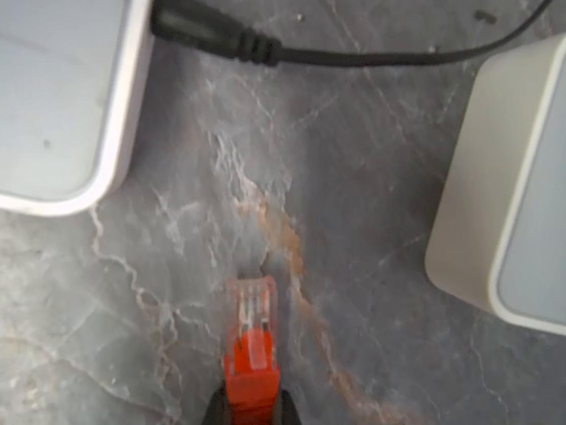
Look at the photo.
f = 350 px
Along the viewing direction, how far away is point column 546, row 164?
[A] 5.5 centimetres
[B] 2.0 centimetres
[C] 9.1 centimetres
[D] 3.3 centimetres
C
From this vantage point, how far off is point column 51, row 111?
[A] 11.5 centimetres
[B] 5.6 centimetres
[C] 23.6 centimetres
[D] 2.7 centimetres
B
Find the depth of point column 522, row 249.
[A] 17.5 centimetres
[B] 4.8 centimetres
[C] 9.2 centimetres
C
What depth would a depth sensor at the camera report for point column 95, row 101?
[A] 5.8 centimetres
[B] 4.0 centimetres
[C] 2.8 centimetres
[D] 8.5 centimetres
A
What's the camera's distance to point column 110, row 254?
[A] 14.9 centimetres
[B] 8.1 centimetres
B
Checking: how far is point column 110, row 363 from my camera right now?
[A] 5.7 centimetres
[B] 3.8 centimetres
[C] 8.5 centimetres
C
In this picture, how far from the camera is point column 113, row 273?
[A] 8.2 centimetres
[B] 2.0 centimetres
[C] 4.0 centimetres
A
